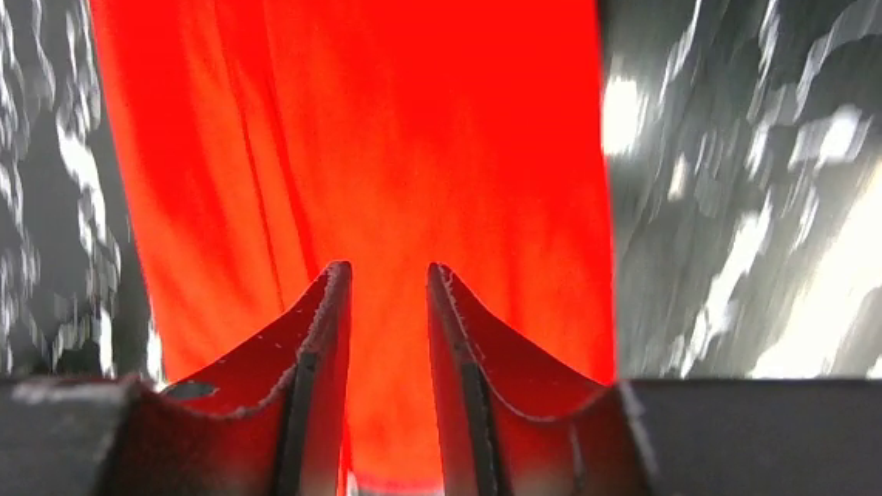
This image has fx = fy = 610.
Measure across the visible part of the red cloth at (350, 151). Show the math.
Actual size: about 22.1 cm
Endpoints: (120, 161), (599, 141)
Size in the image = sqrt((599 - 120)^2 + (161 - 141)^2) = 479 px
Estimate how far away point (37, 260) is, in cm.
34.5
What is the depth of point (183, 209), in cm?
29.5
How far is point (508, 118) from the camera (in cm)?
24.7
